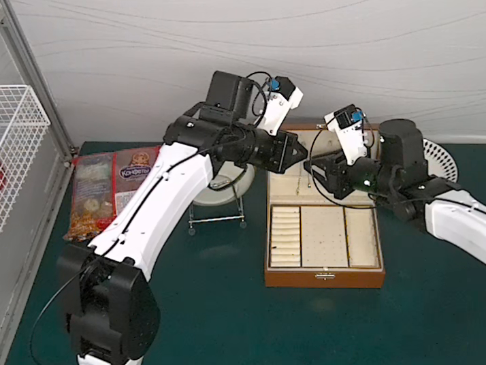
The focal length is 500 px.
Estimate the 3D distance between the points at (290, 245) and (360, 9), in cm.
49.0
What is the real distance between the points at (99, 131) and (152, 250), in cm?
75.5
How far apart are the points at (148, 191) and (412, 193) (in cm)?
37.0
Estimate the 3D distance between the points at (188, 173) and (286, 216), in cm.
44.7
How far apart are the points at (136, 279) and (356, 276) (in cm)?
54.4
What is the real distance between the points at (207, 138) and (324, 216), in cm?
44.5
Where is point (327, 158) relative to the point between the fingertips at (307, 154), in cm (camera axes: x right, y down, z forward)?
3.1, 0.9, -3.4
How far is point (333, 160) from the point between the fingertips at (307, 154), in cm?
5.9
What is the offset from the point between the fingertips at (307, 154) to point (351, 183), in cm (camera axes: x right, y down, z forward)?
7.1, 5.1, -3.9
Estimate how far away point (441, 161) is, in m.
1.179
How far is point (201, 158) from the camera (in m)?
0.618
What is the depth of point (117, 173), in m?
1.110
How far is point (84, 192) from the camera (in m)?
1.088
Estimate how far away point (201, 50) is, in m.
1.068
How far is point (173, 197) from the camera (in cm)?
58.5
